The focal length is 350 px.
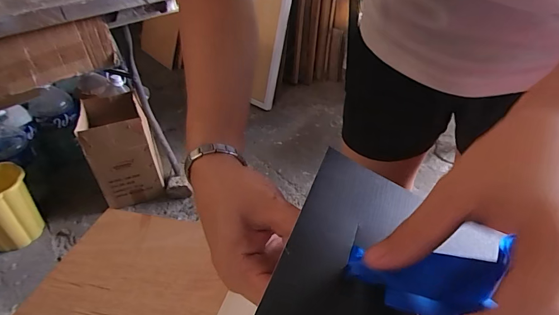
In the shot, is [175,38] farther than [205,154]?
Yes

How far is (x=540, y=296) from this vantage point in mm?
129

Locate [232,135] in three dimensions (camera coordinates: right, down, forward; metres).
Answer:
(-0.040, -0.018, 0.294)

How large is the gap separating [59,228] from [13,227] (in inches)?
6.73

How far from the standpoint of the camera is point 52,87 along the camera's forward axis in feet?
4.90

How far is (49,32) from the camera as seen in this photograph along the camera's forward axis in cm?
95.9

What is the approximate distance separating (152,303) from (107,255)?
74 millimetres

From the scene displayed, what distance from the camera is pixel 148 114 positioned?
1444 millimetres

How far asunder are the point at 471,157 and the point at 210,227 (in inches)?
6.50

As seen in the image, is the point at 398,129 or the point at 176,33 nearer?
the point at 398,129

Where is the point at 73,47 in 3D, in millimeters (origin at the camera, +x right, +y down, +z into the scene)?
(-583, -311, 993)

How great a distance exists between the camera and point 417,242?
0.18 m

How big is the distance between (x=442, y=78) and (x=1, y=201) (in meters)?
1.31

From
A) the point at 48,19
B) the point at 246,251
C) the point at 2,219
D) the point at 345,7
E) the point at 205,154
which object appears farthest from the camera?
the point at 345,7

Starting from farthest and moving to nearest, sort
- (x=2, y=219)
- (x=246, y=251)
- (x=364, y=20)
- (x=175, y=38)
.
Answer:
1. (x=175, y=38)
2. (x=2, y=219)
3. (x=364, y=20)
4. (x=246, y=251)

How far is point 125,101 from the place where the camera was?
1.45m

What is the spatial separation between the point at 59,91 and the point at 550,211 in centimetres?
177.3

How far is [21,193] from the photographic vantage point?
3.946 ft

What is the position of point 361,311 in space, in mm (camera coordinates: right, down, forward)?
(46, 87, 197)

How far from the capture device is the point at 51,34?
961mm

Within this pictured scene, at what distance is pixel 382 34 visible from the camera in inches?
17.44

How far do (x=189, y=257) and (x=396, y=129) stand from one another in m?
0.34

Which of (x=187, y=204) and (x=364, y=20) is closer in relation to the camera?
(x=364, y=20)
